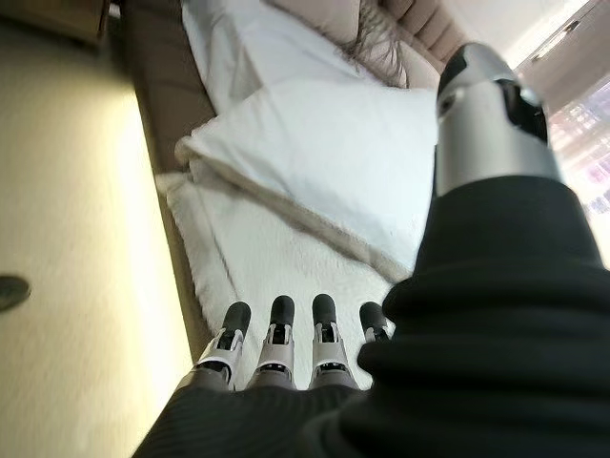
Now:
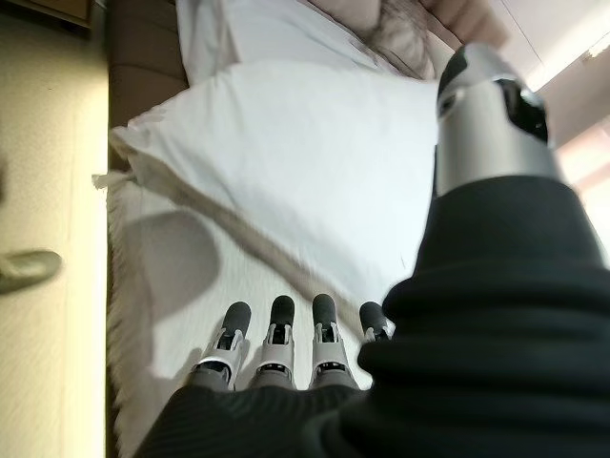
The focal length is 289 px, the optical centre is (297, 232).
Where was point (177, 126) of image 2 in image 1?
[237, 135]
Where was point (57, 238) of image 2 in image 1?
[106, 237]
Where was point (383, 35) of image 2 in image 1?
[363, 47]
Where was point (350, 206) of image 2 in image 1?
[376, 189]
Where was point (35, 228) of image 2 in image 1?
[85, 230]
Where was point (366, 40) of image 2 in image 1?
[349, 52]
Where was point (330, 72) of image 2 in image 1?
[338, 86]
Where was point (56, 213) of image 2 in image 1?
[100, 214]
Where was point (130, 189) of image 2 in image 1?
[187, 187]
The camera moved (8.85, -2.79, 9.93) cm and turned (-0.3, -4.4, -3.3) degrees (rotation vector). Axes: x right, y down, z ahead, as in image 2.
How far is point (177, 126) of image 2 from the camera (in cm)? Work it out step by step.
In image 1: (237, 135)
Lens distortion: small
With the camera's turn undone = (237, 135) rotated by (0.3, 4.4, 3.3) degrees = (265, 132)
Shift in x = 265 − 177 = 88 px
Pixels from centre = 265 − 297 = -32 px
Depth = (focal length × move right − pixels from centre × move ahead) ÷ shift = (289 × 8.85 − (-32) × 9.93) ÷ 88 = (2557.65 − (-317.76)) ÷ 88 = 2875.41 ÷ 88 = 32.7 cm
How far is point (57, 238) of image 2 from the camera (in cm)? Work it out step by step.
In image 1: (106, 237)
Lens distortion: small
With the camera's turn undone = (106, 237) rotated by (0.3, 4.4, 3.3) degrees = (136, 225)
Shift in x = 136 − 57 = 79 px
Pixels from centre = 136 − 297 = -161 px
Depth = (focal length × move right − pixels from centre × move ahead) ÷ shift = (289 × 8.85 − (-161) × 9.93) ÷ 79 = (2557.65 − (-1598.73)) ÷ 79 = 4156.38 ÷ 79 = 52.6 cm
